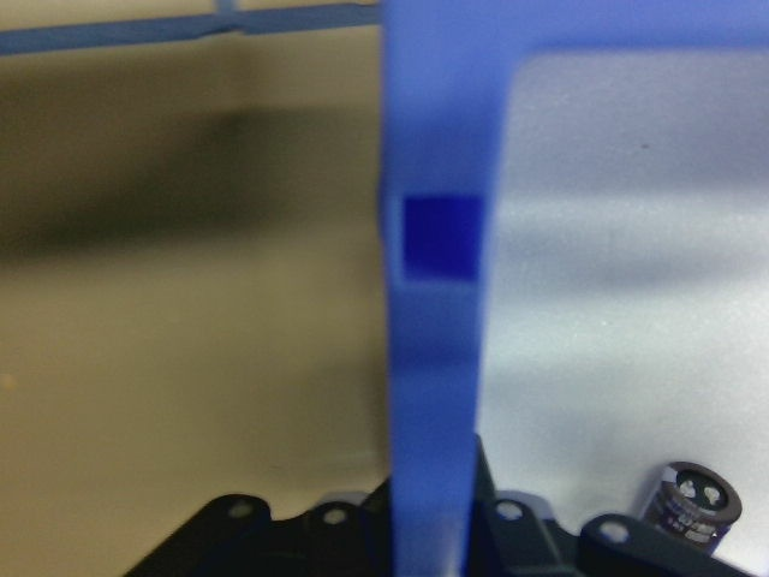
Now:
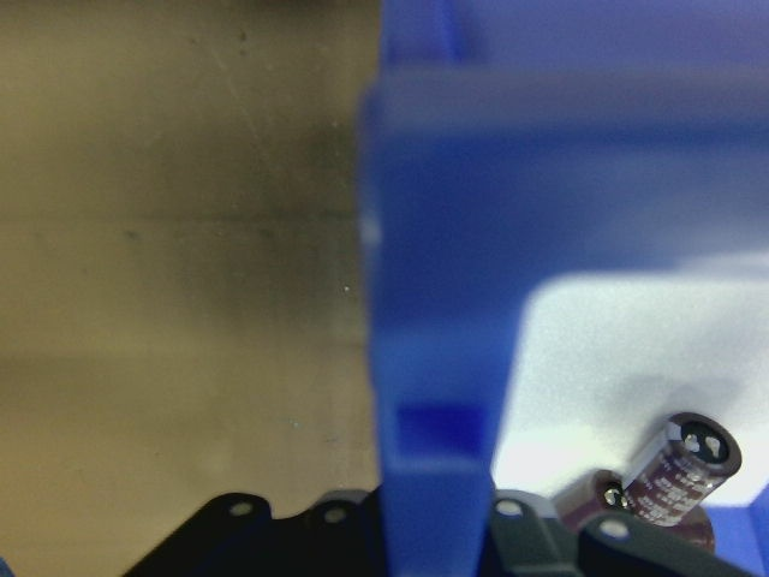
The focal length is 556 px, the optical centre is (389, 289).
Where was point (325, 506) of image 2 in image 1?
on the gripper
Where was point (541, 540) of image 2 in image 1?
on the gripper
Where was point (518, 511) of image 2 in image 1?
on the gripper
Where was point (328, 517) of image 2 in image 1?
on the gripper
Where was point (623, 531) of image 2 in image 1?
on the gripper
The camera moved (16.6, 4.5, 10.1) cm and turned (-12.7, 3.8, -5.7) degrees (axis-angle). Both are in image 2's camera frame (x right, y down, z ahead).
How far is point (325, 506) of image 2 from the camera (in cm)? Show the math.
Same point in image 1: it moves with the camera, so can't triangulate
Depth by eye ≈ 11.5 cm
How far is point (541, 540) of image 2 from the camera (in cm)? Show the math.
Same point in image 1: it moves with the camera, so can't triangulate
Depth by eye ≈ 10.3 cm
